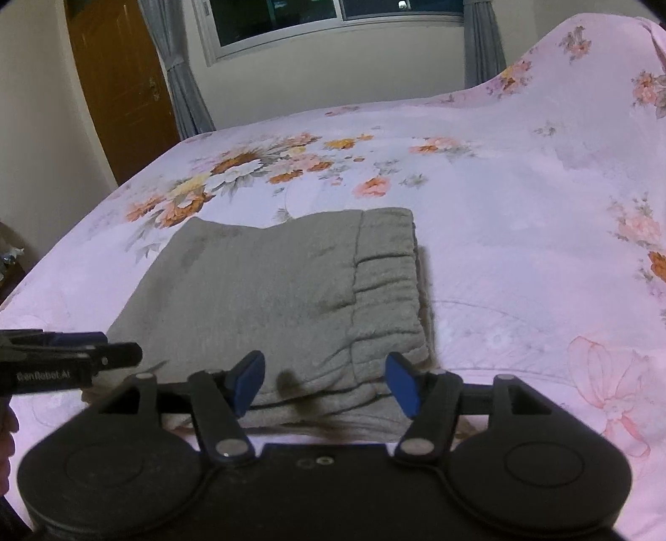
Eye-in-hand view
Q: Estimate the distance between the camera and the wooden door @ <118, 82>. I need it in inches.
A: 64.9 inches.
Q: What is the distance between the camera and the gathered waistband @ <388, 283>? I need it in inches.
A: 8.2 inches.
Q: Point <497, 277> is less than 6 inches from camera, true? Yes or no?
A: No.
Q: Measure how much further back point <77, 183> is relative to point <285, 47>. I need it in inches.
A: 11.6 inches.
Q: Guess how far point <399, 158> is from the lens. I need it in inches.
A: 20.8 inches.
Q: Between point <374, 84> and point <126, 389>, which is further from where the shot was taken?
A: Point <374, 84>.
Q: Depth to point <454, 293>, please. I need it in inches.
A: 10.4 inches.
